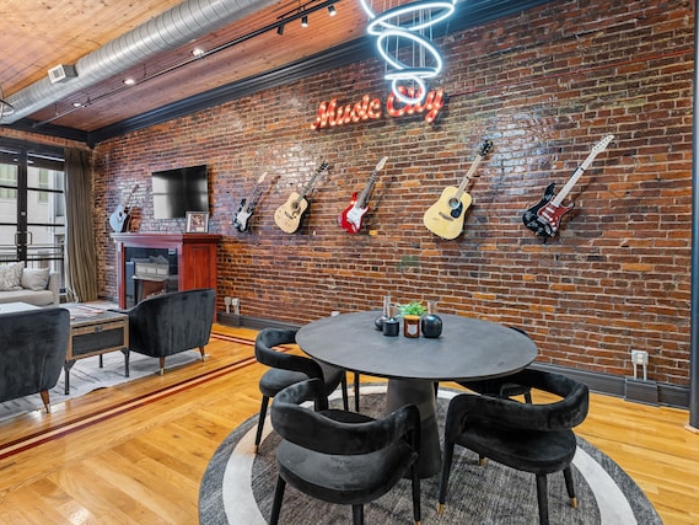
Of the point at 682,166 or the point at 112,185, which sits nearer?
the point at 682,166

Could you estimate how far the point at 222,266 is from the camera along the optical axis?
5.87 meters

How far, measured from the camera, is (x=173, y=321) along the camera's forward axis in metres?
3.70

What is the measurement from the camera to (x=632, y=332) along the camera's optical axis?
10.5 feet

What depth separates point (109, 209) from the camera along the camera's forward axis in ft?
25.1

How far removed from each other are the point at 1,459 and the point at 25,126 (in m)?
6.75

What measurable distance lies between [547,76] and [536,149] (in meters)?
0.61

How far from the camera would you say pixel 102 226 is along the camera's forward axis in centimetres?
786

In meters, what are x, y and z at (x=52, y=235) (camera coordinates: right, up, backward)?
(-5.68, 0.52, -7.76)

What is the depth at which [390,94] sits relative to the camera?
14.0ft

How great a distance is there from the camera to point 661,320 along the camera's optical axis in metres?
3.11

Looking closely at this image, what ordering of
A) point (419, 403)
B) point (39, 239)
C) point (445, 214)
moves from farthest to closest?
point (39, 239) → point (445, 214) → point (419, 403)

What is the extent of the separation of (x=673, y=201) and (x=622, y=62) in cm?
116

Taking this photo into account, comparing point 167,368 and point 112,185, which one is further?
point 112,185

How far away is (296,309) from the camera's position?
5.12 m

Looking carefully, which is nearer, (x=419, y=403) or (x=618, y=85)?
(x=419, y=403)

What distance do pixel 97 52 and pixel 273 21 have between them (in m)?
1.87

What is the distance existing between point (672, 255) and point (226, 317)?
16.6ft

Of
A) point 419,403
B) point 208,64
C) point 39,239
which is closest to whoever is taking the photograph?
point 419,403

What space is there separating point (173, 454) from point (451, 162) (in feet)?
10.8

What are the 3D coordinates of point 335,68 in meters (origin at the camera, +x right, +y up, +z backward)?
(-0.16, 2.24, -4.67)

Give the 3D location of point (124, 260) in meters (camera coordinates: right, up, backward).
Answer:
(-3.60, 0.04, -6.51)

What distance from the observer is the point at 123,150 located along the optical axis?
24.0 ft
